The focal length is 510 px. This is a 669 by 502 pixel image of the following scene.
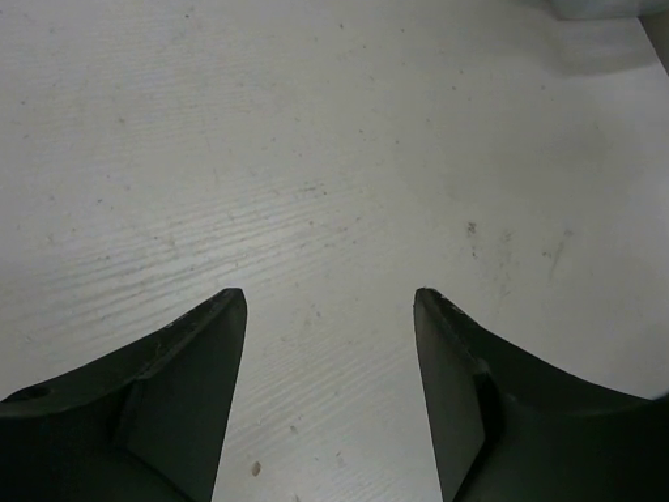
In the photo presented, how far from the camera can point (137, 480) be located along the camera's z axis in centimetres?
7.8

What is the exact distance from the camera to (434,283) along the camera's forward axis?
1.017 feet

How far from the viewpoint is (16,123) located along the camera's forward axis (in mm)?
225

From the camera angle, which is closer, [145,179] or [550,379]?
[550,379]

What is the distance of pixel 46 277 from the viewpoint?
21.5 cm

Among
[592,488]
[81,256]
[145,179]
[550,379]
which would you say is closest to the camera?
[592,488]

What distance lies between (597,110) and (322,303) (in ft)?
1.128

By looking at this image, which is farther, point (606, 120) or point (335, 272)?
point (606, 120)

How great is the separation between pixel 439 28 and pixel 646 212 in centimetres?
24.7

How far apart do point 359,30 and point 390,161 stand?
9.5 cm

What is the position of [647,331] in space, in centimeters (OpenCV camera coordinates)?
(24.8, 6.4, 39.7)

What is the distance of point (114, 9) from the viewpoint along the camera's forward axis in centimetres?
26.2

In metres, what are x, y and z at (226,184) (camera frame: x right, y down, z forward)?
(-0.056, -0.034, 0.264)

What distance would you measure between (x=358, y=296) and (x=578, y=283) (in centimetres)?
19.0

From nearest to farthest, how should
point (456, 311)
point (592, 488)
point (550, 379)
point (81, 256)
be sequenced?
point (592, 488) < point (550, 379) < point (456, 311) < point (81, 256)

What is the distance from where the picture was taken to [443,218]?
32.8cm

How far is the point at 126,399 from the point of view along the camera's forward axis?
0.244 ft

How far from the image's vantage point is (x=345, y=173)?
0.301 m

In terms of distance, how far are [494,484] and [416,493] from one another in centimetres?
21.6

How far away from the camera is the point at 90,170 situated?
0.235 metres

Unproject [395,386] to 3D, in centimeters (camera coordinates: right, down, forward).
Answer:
(3.3, 7.3, 27.7)

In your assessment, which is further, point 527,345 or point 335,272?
point 527,345

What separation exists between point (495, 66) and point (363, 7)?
12.2 cm
